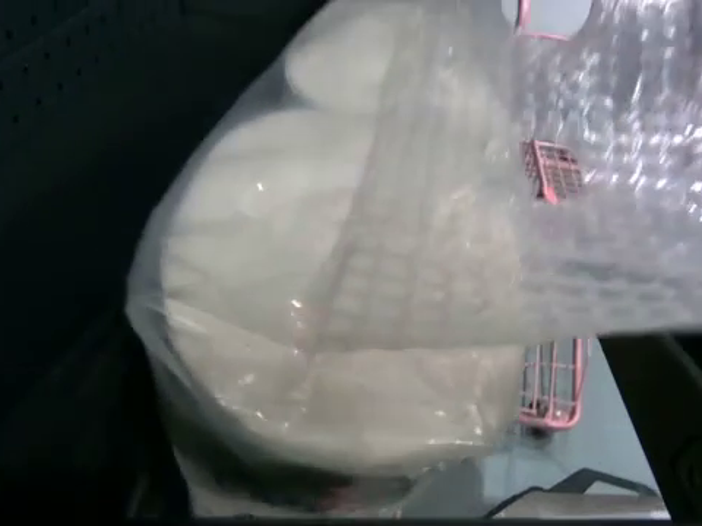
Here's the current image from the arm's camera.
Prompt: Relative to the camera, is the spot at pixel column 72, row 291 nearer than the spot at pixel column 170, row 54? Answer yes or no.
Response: yes

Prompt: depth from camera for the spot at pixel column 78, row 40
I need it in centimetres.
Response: 38.2 centimetres or so.

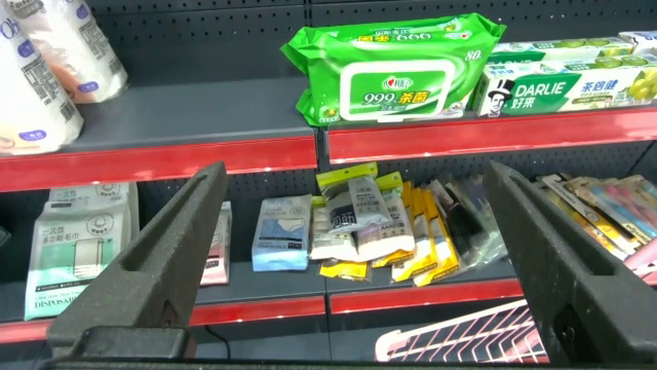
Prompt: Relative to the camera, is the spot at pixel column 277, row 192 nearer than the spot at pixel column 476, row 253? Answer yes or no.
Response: no

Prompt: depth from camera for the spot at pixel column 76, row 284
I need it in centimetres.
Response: 68.2 centimetres or so.

